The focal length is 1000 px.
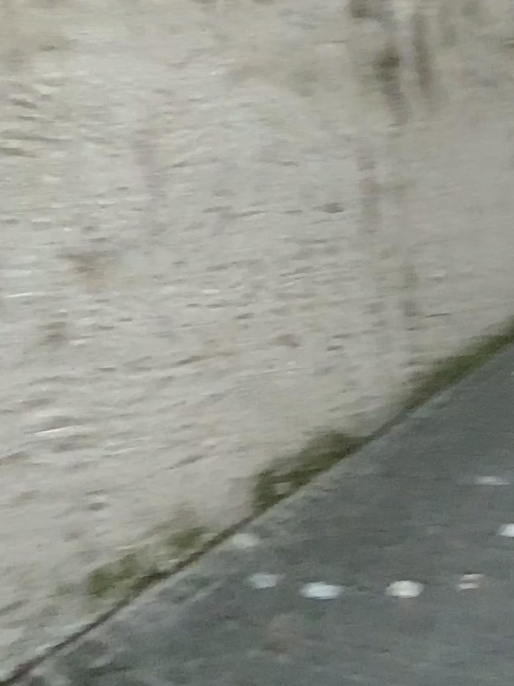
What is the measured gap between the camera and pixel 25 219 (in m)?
2.71

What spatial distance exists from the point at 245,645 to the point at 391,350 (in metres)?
1.92

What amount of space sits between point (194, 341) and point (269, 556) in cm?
74

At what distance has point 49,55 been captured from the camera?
110 inches

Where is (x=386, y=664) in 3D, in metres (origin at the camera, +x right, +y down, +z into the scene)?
(0.33, 0.82, 2.63)

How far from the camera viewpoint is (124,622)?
2.90m

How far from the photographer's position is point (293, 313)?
375 cm

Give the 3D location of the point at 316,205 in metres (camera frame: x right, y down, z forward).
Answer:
(0.24, -0.55, 3.93)

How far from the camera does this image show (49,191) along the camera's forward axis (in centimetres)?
278

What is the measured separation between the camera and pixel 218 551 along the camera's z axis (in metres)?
3.33

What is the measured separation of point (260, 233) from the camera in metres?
3.60

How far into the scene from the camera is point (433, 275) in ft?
15.7

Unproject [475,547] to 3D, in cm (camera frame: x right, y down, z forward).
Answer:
(70, 65, 325)

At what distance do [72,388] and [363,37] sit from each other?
2.28m

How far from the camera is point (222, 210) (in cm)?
343
